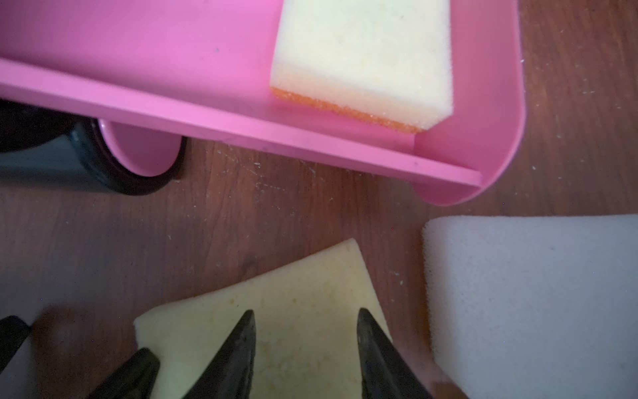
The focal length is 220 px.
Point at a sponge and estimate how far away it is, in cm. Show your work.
Location: (362, 59)
Edge pixels: (271, 66), (451, 66)
Span in the image = 451 - 271 = 180 px
Physical span ≈ 7.2 cm
Depth = focal length · physical span / span in the image = 220 · 7.2 / 180 = 8.8 cm
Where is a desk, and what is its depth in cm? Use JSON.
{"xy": [242, 214], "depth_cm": 13.4}
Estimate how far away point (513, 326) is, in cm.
9.5
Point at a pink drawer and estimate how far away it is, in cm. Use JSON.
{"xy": [138, 51], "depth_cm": 8.3}
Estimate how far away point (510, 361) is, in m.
0.09
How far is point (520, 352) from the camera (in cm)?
9.3
